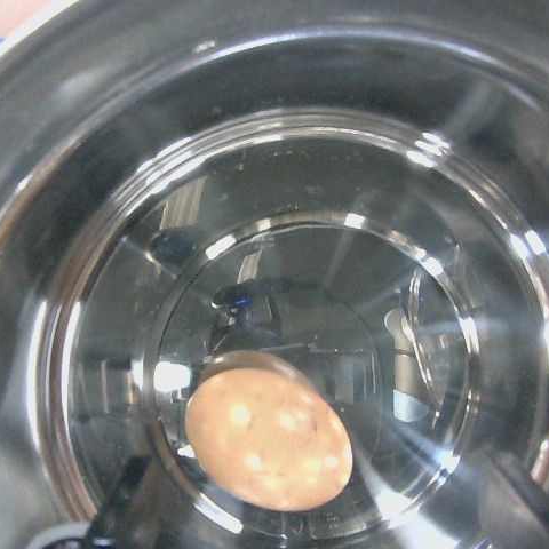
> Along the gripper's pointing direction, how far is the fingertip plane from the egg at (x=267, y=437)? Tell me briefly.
About 1.2 cm, forward only.
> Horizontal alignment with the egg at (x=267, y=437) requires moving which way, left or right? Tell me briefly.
My answer: left.
